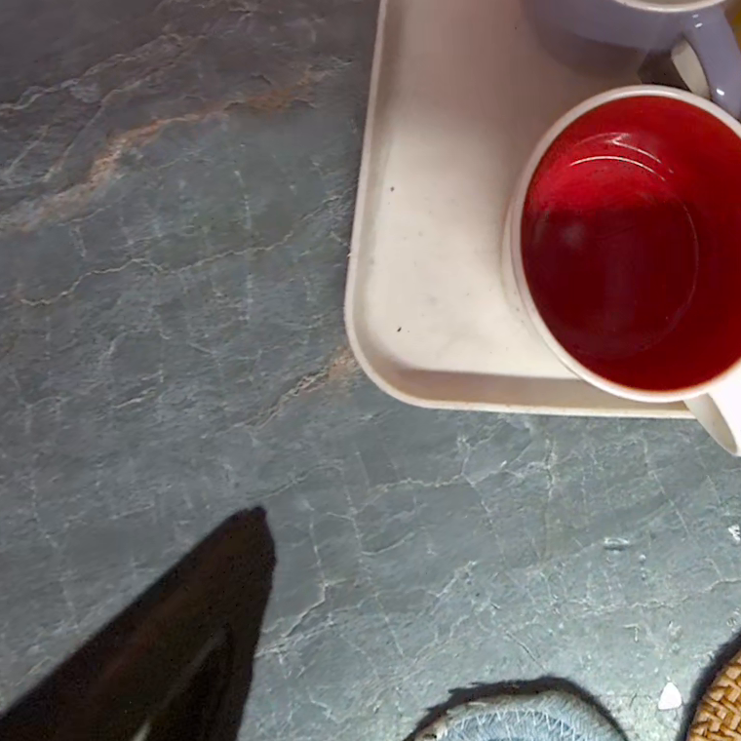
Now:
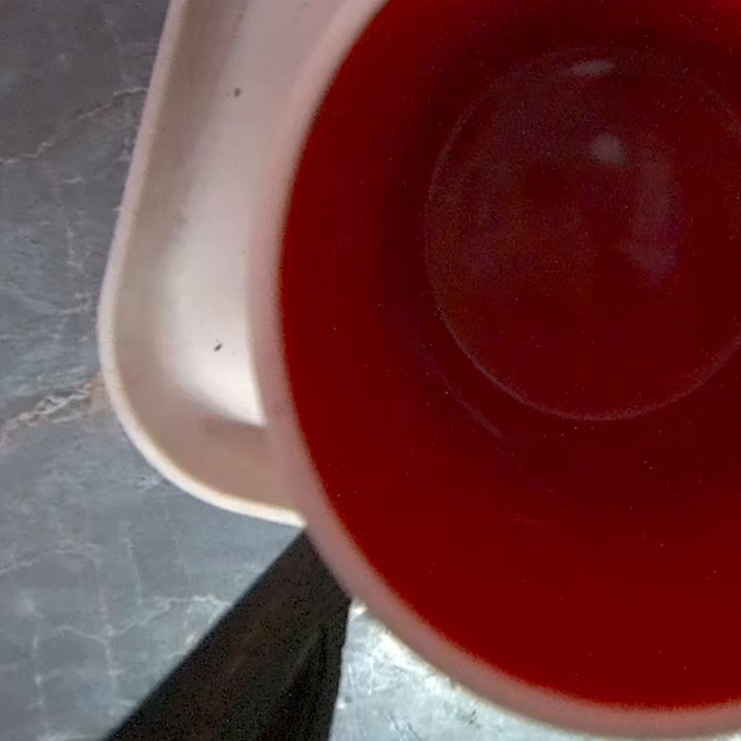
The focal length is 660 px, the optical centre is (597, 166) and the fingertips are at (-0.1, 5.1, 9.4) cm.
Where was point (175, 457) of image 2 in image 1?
[399, 389]
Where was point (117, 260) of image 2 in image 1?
[350, 288]
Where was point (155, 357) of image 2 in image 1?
[372, 339]
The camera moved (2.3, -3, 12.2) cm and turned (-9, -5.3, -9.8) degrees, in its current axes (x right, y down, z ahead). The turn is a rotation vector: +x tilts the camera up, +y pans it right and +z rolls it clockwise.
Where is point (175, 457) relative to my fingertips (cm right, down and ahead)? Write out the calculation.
Same point in image 1: (399, 389)
Lens distortion: small
With the camera's turn undone = (399, 389) rotated by (9, 5.3, 9.8) degrees = (445, 246)
Shift in x = 445 − 175 = 270 px
Pixels from centre = 445 − 597 = -152 px
Depth = (focal length × move right − pixels from centre × move ahead) / shift = (660 × 2.3 − (-152) × 12.2) / 270 = (1518 − (-1854.4)) / 270 = 3372.4 / 270 = 12.5 cm
Right of the camera ≈ -8.0 cm
Down from the camera ≈ 5.2 cm
From the fingertips = (right, down, depth) − fingertips = (-8.0, 5.2, 12.5) − (-0.1, 5.1, 9.4) = (-7.9, 0.1, 3.1) cm
Between the fingers? no
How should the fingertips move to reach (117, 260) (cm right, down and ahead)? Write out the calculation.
Same point in image 1: (350, 288)
Lens distortion: small
With the camera's turn undone = (350, 288) rotated by (9, 5.3, 9.8) degrees = (412, 145)
Shift in x = 412 − 117 = 295 px
Pixels from centre = 412 − 597 = -185 px
Depth = (focal length × move right − pixels from centre × move ahead) / shift = (660 × 2.3 − (-185) × 12.2) / 295 = (1518 − (-2257)) / 295 = 3775 / 295 = 12.8 cm
Right of the camera = (x − centre x) × depth / focal length = (117 − 597) × 12.8 / 660 = -9.3 cm
Down from the camera = (y − centre y) × depth / focal length = (260 − 166) × 12.8 / 660 = 1.8 cm
From the fingertips = (right, down, depth) − fingertips = (-9.3, 1.8, 12.8) − (-0.1, 5.1, 9.4) = (-9.2, -3.3, 3.4) cm
Between the fingers? no
